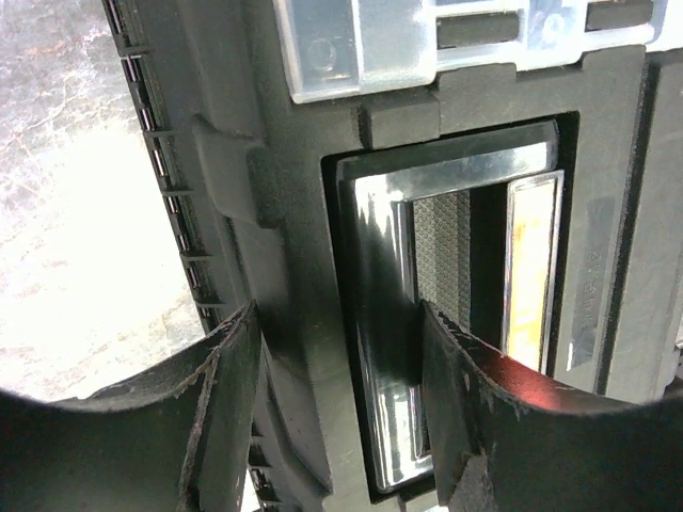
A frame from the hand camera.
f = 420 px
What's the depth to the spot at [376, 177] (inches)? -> Around 4.4 in.
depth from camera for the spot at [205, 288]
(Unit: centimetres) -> 18.8 cm from the camera.
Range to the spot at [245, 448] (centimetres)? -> About 11.4 cm from the camera.
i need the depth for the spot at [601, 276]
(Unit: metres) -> Estimated at 0.151 m.
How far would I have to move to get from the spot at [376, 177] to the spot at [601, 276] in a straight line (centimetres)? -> About 9.7 cm, straight-line.
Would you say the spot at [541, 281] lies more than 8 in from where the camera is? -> No.
